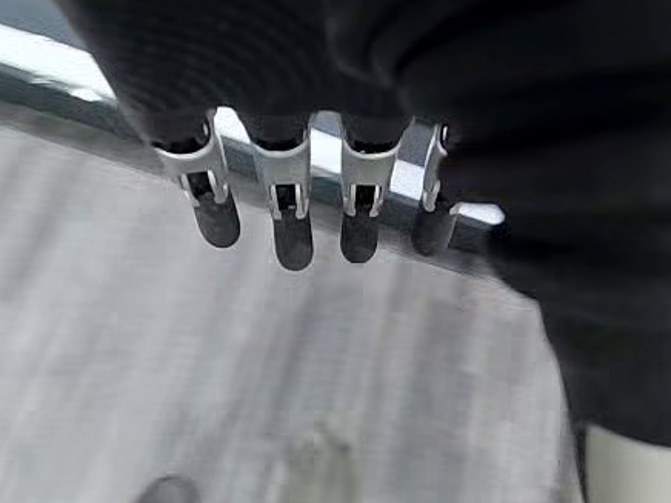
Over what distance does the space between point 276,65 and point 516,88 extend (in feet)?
0.13

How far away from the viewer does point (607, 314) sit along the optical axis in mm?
68

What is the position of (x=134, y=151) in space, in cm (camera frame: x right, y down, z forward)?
(-26.0, -12.7, 64.0)

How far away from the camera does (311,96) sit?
9.1 centimetres

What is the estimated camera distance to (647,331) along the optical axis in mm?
67

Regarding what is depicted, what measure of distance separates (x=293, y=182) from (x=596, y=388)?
10.1cm

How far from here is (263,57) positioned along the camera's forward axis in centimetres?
8.3

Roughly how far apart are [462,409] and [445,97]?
58.7 centimetres

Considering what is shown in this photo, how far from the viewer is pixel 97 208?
602 millimetres

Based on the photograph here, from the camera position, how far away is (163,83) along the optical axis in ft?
0.29

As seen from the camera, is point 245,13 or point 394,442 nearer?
point 245,13

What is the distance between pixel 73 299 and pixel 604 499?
58.8 cm

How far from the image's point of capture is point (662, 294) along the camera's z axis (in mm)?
62

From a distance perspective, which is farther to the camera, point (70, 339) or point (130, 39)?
point (70, 339)

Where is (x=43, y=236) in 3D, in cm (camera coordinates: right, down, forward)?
(-34.8, -1.7, 57.7)

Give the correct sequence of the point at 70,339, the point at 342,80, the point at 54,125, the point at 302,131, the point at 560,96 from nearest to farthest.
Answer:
the point at 560,96, the point at 342,80, the point at 302,131, the point at 70,339, the point at 54,125

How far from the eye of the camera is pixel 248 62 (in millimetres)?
84

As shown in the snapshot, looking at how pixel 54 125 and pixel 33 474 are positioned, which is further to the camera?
pixel 54 125

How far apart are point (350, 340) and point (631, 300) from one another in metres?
0.55

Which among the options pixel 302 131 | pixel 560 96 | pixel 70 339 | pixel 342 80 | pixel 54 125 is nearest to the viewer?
pixel 560 96

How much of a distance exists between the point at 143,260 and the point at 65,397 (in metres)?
0.18

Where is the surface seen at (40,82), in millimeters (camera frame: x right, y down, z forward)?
(-358, -203, 611)

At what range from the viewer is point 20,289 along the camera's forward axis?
54.8cm
